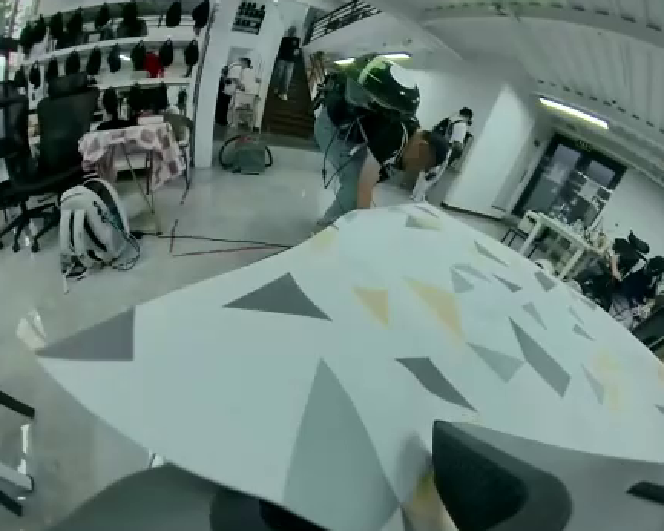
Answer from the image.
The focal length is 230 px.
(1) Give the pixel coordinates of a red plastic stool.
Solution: not in this picture
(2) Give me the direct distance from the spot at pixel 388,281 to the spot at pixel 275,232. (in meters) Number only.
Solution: 1.74
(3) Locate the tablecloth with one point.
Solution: 404,313
